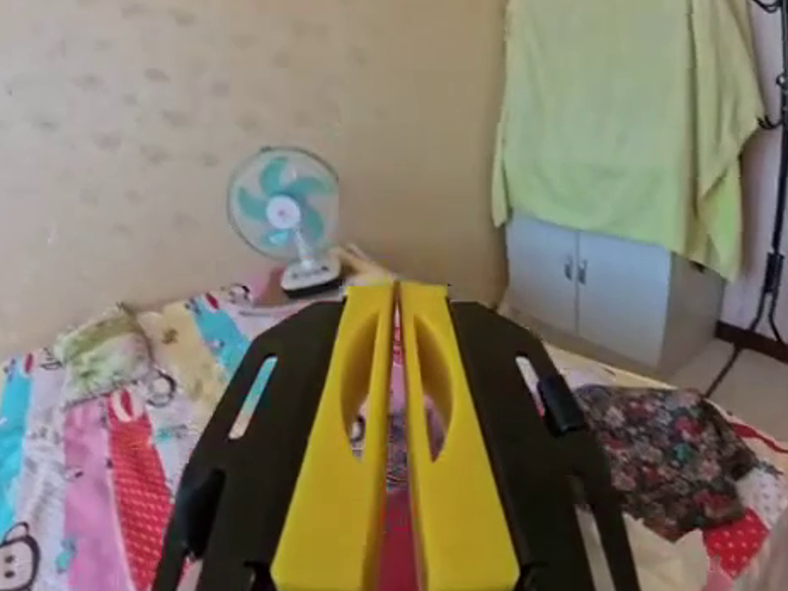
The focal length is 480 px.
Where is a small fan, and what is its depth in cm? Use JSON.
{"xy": [283, 212], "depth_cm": 120.6}
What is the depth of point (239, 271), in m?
1.439
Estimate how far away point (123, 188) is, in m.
1.189
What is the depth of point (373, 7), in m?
1.439
